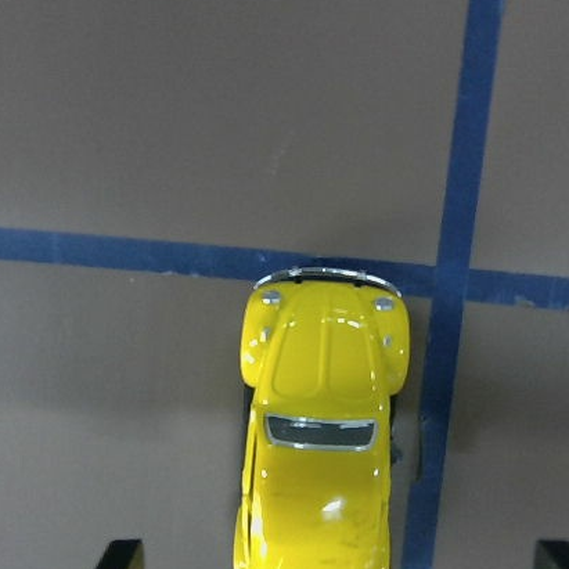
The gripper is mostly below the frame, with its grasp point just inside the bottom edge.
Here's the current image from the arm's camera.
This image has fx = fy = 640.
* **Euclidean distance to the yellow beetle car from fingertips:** 0.02 metres
